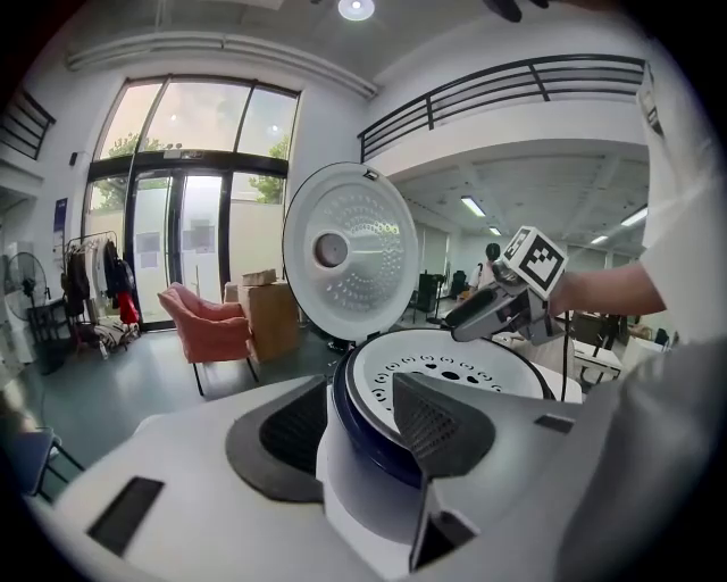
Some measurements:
Measured from the camera, the spot at column 299, row 202 is 0.19 metres away.
Measured from the camera, the spot at column 381, row 275 is 0.29 metres away.
Measured from the camera, the spot at column 219, row 166 is 1.59 metres away.
Measured from the camera, the spot at column 456, row 249 is 4.54 metres away.
